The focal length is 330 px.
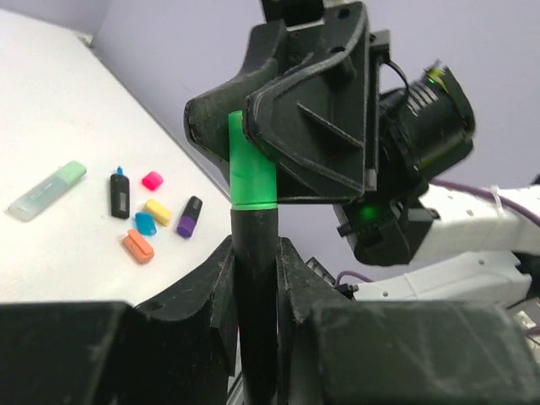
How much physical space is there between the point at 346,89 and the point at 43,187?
37.4 cm

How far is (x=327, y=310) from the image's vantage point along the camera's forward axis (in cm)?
3.4

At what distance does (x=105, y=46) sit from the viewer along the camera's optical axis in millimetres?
790

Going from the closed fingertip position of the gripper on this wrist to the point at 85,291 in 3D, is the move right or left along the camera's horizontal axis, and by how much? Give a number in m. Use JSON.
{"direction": "left", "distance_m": 0.191}

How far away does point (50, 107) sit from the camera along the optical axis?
501 millimetres

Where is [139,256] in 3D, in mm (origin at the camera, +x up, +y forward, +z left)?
(-62, 415, 167)

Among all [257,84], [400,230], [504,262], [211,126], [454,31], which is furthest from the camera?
[454,31]

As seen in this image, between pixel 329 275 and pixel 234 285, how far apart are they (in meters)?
0.664

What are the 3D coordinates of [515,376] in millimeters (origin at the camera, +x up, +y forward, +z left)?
(-15, 30, -22)

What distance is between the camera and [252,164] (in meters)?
0.116

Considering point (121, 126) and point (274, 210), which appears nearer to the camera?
point (274, 210)

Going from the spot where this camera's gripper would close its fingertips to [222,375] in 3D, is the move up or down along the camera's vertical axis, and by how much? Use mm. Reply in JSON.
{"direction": "down", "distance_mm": 30}

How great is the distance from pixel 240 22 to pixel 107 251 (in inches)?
20.92

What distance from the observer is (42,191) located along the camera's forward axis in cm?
37.5

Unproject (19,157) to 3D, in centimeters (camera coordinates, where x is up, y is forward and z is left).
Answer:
(6.1, 40.0, 31.0)

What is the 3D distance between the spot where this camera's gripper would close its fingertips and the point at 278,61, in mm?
93

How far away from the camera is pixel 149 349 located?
1.87 inches

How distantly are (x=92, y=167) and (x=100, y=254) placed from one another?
155 mm

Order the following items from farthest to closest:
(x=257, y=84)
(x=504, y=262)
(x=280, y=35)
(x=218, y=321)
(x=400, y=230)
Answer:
(x=504, y=262) → (x=400, y=230) → (x=280, y=35) → (x=257, y=84) → (x=218, y=321)

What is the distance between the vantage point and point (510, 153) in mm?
575

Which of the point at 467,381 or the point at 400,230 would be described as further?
the point at 400,230

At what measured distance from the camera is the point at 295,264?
106 mm

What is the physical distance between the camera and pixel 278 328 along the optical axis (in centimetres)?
11.6

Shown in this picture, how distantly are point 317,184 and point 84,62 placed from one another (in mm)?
718

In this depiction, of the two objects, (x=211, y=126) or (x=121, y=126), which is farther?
(x=121, y=126)

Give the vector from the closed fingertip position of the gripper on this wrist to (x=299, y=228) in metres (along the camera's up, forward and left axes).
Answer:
(-0.031, 0.595, -0.066)

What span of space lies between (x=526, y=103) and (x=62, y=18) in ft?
2.999
